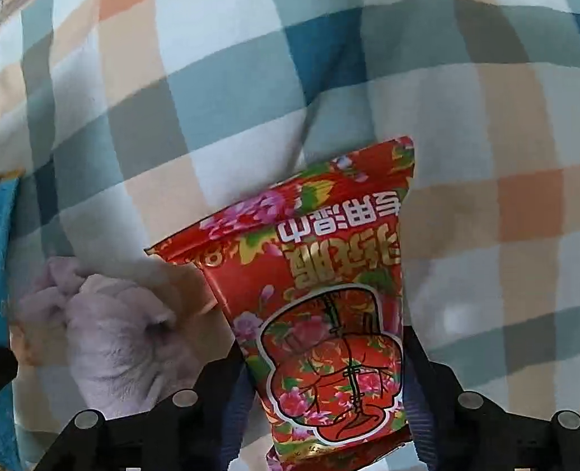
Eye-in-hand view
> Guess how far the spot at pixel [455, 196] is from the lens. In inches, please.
4.6
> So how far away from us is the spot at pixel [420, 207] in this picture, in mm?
120
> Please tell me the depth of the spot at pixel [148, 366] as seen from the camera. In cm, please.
12.0
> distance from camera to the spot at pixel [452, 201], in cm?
11.9
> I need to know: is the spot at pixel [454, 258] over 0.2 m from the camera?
no
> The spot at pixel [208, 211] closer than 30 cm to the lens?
yes
